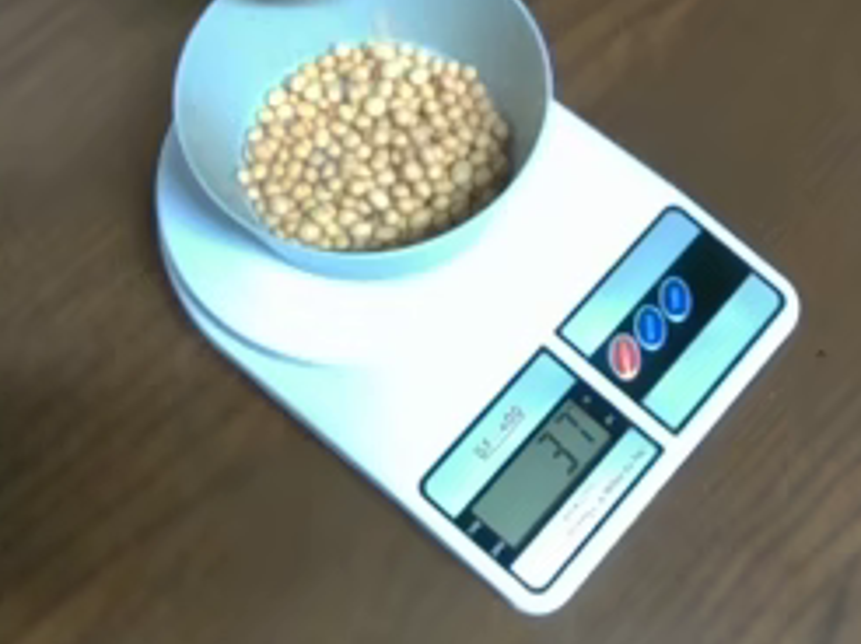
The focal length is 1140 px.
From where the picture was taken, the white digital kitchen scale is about 39.6 centimeters away.
